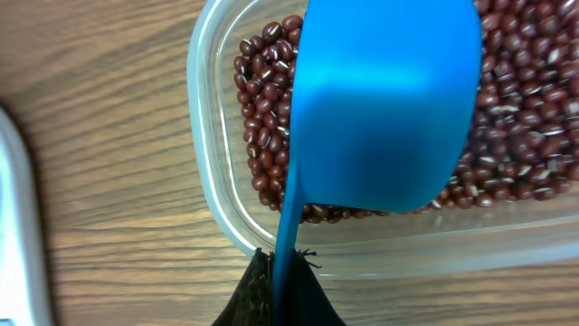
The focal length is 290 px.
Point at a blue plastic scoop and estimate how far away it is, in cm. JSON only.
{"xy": [384, 108], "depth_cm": 8.0}
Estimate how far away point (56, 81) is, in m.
0.194
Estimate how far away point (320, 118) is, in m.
0.083
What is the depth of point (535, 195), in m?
0.115
